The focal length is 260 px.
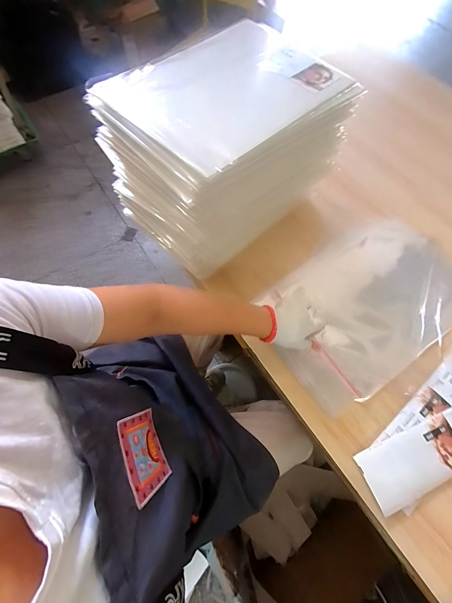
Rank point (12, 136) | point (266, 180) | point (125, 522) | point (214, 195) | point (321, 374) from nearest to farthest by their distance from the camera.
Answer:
1. point (125, 522)
2. point (214, 195)
3. point (266, 180)
4. point (321, 374)
5. point (12, 136)

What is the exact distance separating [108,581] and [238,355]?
1.167 meters

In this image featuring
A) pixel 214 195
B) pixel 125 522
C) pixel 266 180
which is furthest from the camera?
pixel 266 180

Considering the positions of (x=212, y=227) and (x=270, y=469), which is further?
(x=270, y=469)

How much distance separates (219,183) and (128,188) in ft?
0.847

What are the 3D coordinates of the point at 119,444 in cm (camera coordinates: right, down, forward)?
(-10.4, 13.8, 25.5)

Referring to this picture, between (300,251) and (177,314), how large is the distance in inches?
15.29

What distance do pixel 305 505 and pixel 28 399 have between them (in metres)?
1.164

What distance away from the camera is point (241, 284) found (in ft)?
1.971

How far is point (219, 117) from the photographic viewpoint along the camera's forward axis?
60.0 centimetres

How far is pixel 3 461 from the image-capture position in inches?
6.44

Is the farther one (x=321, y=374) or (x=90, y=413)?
(x=321, y=374)

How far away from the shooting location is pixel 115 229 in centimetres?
157.5

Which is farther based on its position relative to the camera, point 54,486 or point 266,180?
point 266,180

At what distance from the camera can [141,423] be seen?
301 mm

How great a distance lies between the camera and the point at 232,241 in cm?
50.7

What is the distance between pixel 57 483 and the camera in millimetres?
189

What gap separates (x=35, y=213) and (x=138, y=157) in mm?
1584

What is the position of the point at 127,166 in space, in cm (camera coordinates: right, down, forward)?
(-18.1, -24.8, 48.1)

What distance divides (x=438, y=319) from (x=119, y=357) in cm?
70.0

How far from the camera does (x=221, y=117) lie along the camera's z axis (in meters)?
0.605

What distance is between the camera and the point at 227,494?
0.480 meters

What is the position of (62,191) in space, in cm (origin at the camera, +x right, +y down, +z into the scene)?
(-101.5, -67.8, 162.6)
